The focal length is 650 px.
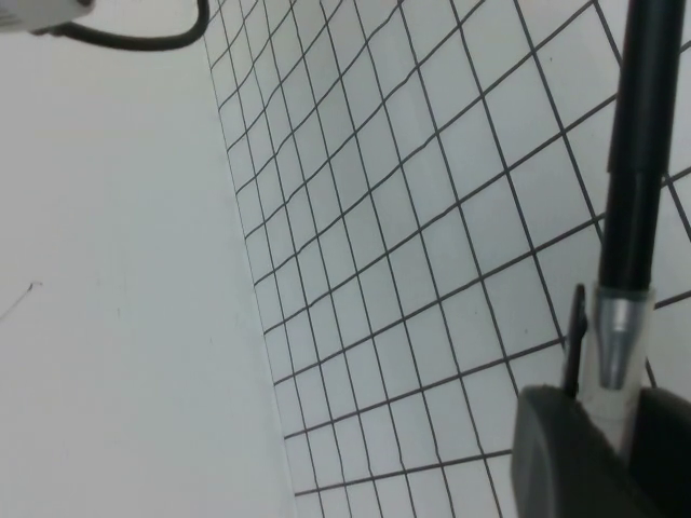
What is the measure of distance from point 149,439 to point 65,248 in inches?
6.20

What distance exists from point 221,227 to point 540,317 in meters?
0.315

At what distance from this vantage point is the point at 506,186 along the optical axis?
1.342 feet

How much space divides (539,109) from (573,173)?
0.149 feet

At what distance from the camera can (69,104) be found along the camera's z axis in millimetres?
546

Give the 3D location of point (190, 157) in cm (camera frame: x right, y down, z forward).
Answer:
(-13.9, -10.3, 60.5)

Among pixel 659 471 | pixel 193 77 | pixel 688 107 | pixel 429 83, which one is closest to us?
pixel 659 471

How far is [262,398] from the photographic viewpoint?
0.561 meters

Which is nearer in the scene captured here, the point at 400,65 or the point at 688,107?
the point at 688,107

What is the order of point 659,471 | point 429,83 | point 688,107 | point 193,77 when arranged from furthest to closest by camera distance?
point 193,77
point 429,83
point 688,107
point 659,471

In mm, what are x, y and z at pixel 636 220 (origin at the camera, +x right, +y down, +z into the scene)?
(53, -9, 118)

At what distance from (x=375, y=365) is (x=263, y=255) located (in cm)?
17.7

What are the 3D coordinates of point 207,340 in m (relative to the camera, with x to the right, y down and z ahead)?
(-0.111, 0.061, 0.546)

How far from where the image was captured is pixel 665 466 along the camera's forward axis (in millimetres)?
99

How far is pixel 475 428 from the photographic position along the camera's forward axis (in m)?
0.430

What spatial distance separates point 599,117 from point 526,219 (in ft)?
0.236

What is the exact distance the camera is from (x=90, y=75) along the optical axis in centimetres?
56.9

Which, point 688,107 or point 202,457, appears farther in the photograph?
point 202,457

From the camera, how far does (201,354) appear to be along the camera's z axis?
1.761ft

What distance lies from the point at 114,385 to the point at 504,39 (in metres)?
0.360

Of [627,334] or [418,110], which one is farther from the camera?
[418,110]

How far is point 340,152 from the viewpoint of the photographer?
0.535m

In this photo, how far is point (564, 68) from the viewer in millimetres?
376
